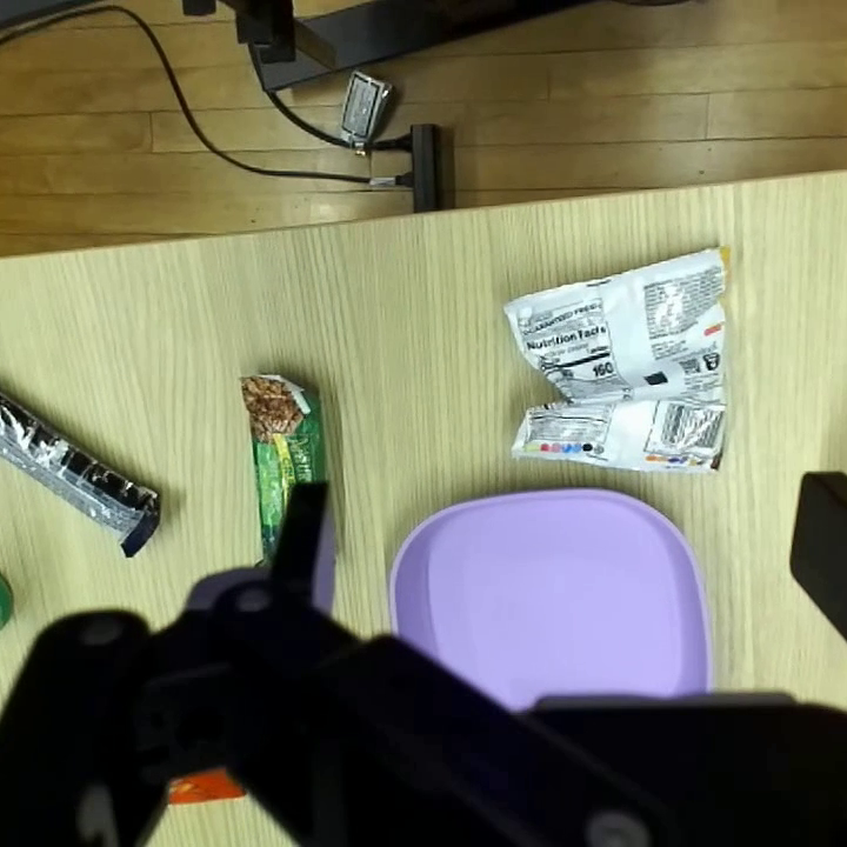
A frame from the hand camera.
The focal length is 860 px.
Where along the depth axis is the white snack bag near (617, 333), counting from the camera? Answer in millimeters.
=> The white snack bag near (617, 333) sits about 464 mm away.
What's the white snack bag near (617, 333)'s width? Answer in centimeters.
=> Best guess: 6.5 cm.
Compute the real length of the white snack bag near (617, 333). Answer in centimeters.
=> My estimate is 11.8 cm.
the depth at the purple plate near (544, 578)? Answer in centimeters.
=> Roughly 53.0 cm from the viewpoint.
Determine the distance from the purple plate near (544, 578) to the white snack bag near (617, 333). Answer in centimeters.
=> It comes to 16.2 cm.
